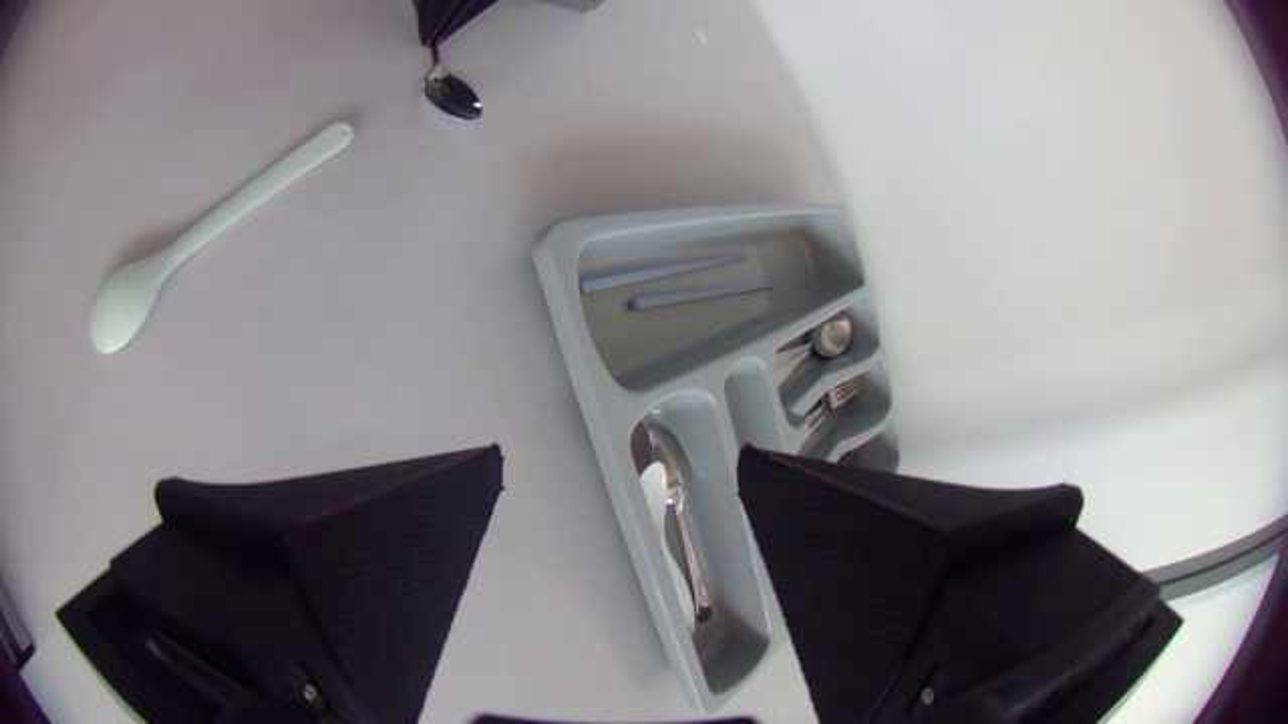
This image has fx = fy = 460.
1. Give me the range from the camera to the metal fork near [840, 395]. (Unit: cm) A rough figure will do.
The camera sees the metal fork near [840, 395] at a depth of 42 centimetres.
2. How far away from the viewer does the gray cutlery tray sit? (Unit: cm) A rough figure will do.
Looking through the camera, the gray cutlery tray is about 26 centimetres away.
